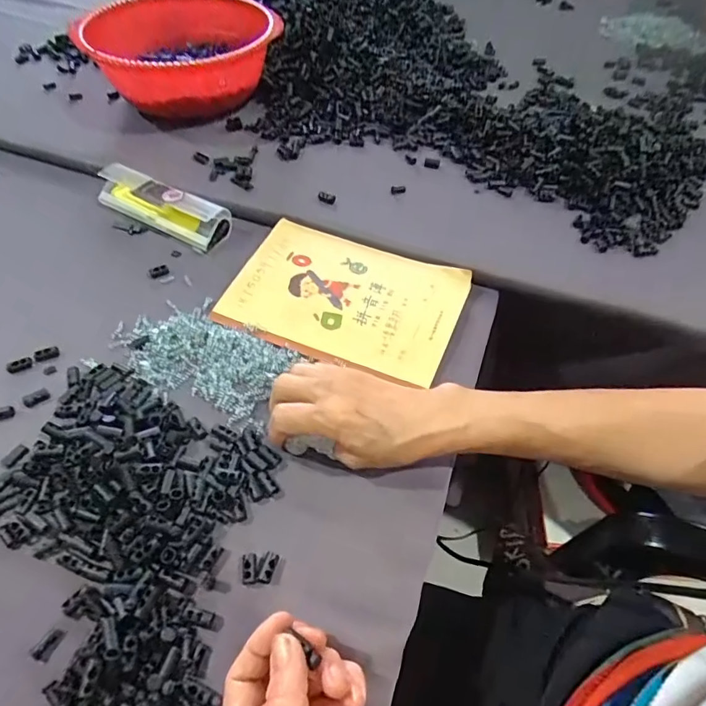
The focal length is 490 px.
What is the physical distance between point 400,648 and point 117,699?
0.161m

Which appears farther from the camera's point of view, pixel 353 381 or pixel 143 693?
pixel 353 381

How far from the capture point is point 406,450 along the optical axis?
33.1cm

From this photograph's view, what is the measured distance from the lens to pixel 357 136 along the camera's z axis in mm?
627

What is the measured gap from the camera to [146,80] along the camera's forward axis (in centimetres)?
56.0

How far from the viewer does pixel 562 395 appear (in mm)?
354

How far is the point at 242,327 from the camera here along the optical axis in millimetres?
445

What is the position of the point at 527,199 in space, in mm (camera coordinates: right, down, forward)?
(198, -174, 560)

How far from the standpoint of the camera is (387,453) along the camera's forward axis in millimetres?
331

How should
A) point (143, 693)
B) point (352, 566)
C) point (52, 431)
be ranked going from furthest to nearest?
point (52, 431)
point (352, 566)
point (143, 693)

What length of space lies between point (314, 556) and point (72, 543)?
16.1 cm

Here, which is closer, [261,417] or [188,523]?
[188,523]

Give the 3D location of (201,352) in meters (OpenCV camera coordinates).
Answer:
(-0.132, -0.001, 0.428)

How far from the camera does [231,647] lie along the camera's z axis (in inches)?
11.75

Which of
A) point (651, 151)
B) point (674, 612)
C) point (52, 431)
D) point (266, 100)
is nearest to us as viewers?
point (52, 431)

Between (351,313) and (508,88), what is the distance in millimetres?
490

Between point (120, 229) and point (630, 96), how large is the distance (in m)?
0.711

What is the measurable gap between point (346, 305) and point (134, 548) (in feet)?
0.843

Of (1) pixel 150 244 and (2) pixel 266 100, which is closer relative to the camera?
(1) pixel 150 244

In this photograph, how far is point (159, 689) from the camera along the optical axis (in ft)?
0.898

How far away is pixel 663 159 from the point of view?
56.4 centimetres

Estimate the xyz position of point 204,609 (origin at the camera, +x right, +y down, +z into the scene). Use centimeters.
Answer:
(-9.3, 16.1, 30.9)

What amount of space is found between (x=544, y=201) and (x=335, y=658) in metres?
0.500
